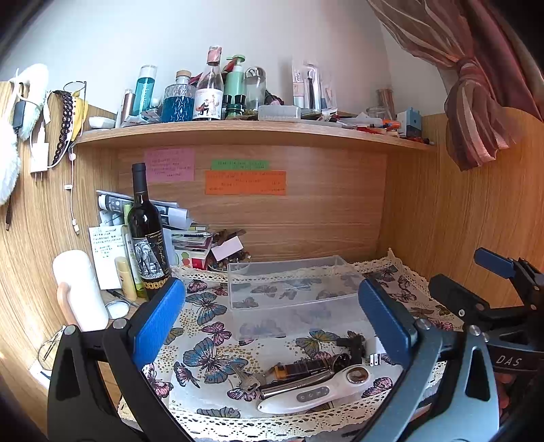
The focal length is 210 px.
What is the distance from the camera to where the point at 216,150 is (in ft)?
1.608

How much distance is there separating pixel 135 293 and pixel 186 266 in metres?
0.143

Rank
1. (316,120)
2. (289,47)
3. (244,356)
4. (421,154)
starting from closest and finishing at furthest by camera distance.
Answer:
(244,356), (316,120), (421,154), (289,47)

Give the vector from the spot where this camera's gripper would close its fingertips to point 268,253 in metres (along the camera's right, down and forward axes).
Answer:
(-0.011, 0.061, 0.447)

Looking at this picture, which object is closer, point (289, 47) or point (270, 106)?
point (270, 106)

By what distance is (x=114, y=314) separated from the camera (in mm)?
311

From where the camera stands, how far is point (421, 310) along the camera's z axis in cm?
33.7

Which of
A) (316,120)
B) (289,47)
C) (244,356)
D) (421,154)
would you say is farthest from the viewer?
(289,47)

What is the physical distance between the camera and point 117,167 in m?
0.445

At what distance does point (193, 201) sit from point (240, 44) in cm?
47.3

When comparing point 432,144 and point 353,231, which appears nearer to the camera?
point 432,144

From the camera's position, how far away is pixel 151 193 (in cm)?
49.1

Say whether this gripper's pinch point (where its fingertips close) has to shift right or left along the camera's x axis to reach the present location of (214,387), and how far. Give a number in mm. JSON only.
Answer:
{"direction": "left", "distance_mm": 77}

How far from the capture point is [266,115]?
27.8 cm

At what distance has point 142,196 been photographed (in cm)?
33.0

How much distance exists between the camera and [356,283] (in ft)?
1.253

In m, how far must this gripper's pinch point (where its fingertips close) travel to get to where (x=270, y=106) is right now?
0.243

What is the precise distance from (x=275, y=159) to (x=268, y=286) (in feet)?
1.030

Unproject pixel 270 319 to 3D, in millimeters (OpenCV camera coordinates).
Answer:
(-3, 155, 297)

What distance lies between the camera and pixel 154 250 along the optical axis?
0.341m

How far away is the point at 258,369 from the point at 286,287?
9.41 inches

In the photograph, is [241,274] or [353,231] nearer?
[241,274]

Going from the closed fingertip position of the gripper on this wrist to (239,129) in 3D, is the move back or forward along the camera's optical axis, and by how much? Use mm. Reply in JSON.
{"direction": "forward", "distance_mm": 160}

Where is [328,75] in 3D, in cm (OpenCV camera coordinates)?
(15.0, -38.1, 44.3)

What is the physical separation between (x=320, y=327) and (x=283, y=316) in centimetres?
8.2

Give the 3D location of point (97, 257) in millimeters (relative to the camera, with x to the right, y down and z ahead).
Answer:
(-381, 83, 331)

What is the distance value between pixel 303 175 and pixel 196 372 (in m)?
0.498
